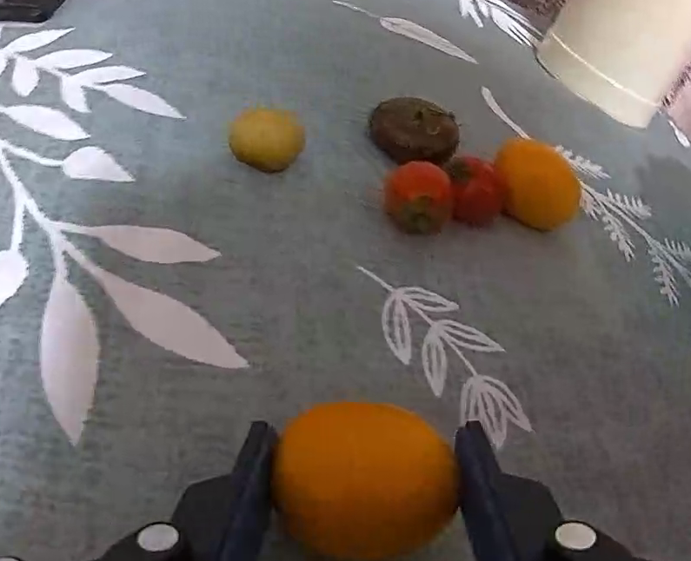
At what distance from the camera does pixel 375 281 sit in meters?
0.183

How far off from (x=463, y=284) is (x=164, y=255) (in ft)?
0.351

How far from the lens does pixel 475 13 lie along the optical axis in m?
0.458

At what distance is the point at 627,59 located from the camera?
372mm

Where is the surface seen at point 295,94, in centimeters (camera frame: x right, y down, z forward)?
(-2.5, -9.1, 25.1)

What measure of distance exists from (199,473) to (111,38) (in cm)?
23.1

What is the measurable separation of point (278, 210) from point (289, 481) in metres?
0.113

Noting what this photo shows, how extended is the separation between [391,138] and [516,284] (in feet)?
0.280

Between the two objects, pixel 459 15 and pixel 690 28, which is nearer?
pixel 690 28

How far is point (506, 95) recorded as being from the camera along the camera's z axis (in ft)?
1.080

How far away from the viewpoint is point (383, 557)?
103mm

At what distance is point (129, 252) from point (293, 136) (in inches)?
3.09

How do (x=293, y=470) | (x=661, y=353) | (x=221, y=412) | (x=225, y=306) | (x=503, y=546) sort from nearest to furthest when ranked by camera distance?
1. (x=503, y=546)
2. (x=293, y=470)
3. (x=221, y=412)
4. (x=225, y=306)
5. (x=661, y=353)

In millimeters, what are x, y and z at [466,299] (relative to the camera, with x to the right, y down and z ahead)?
(44, 7, 190)

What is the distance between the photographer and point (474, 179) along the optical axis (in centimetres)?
21.1

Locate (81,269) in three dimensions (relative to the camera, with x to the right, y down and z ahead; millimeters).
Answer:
(-80, -4, 149)

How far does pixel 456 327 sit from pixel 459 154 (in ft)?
0.376

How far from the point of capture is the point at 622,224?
26.9cm

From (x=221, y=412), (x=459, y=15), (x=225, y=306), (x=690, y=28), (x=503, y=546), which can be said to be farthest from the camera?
(x=459, y=15)

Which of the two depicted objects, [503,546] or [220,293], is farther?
[220,293]

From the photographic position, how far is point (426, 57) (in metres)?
0.327

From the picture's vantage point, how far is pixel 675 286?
0.816 ft

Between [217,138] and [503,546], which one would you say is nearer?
[503,546]
